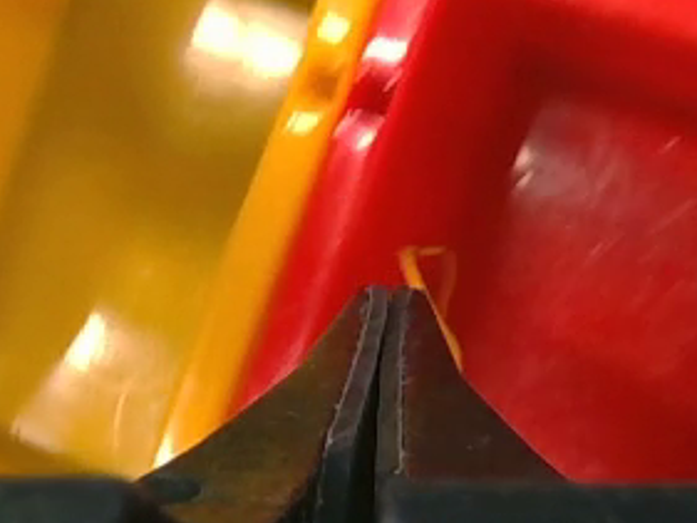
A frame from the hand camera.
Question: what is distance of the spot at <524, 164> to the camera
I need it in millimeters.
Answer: 228 millimeters.

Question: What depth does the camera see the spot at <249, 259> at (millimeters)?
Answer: 169 millimeters.

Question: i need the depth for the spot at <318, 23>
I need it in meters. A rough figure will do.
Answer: 0.16 meters.

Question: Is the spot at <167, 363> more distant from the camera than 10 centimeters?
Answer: Yes.

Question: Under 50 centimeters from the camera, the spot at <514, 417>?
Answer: Yes.

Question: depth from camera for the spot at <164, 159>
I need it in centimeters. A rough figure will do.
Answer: 26 centimeters.

